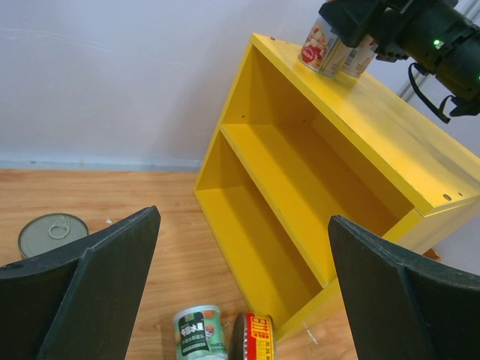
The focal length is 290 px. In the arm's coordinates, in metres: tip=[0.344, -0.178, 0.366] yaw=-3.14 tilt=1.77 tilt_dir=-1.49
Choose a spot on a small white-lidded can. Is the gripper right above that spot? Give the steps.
Small white-lidded can: at (361, 56)
Going straight down, the gripper lands: below the picture
Gap right in the picture ≈ 0.169 m
Gap up in the picture ≈ 0.379 m
Picture right, in the arm's axes = (cos(yaw), sin(yaw)) = (cos(-3.14), sin(-3.14)) = (-1.000, -0.002)
Picture up, in the arm's axes = (-sin(yaw), cos(yaw)) = (0.002, -1.000)
Move = gap right × picture right + gap up × picture up = 0.169 × (-1.000, -0.002) + 0.379 × (0.002, -1.000) = (-0.168, -0.379) m
Goal = tip + move = (0.344, -0.178) + (-0.168, -0.379) = (0.176, -0.557) m
Length of the move = √((-0.168)² + (-0.379)²) = 0.415 m
Lined up (within 0.02 m)? 0.415 ≥ 0.02, so no
